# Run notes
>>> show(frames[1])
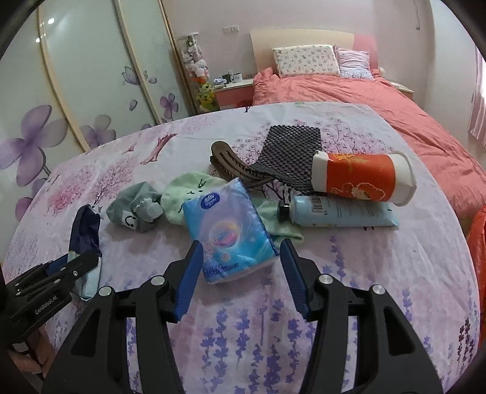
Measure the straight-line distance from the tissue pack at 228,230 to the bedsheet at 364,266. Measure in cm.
10.6
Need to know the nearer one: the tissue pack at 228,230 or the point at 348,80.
tissue pack at 228,230
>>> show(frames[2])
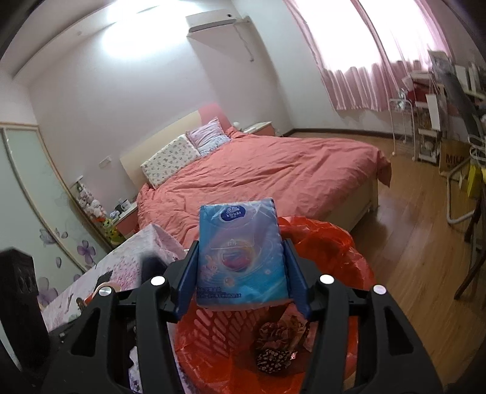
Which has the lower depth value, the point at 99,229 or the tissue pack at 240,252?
tissue pack at 240,252
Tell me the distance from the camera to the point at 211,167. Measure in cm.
164.3
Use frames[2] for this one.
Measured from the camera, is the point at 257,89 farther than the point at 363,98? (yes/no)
yes
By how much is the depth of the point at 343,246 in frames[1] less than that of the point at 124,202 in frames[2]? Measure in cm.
181.4
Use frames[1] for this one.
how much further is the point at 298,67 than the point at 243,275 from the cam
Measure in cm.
130.1
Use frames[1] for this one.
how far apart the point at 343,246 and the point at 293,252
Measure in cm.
5.8
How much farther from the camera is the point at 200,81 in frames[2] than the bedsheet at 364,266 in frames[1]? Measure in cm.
198.6
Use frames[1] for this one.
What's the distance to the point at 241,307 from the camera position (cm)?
11.2
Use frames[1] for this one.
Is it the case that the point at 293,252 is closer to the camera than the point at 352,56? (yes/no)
yes
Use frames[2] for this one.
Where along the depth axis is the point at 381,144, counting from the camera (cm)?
157.9
